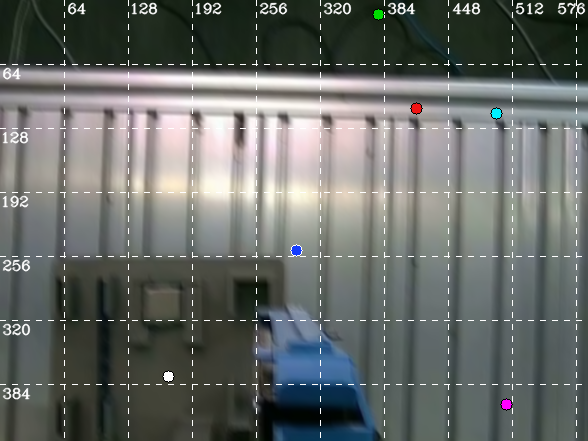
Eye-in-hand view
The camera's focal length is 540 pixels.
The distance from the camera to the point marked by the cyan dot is 50.5 cm.
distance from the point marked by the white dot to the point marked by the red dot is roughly 33.1 cm
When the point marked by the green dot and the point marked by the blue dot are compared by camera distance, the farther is the point marked by the green dot.
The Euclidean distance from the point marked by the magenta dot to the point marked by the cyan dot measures 26.6 cm.
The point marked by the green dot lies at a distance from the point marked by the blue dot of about 107.2 cm.
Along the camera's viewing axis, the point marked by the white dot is 46.4 cm out.
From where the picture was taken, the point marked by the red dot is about 50.3 cm away.
